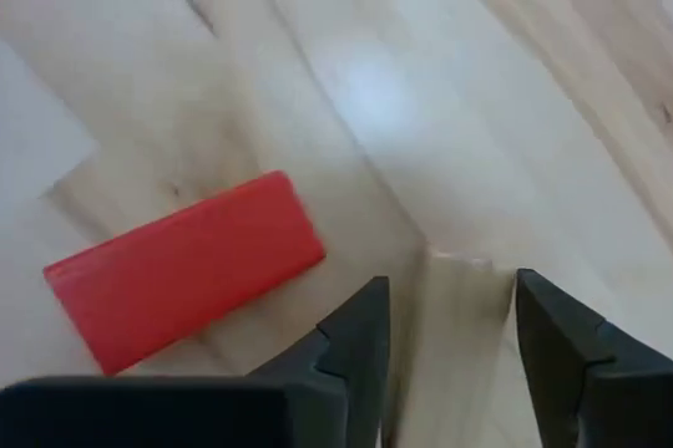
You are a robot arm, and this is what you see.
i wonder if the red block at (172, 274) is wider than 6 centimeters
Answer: no
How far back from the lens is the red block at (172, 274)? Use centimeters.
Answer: 9.9 centimeters
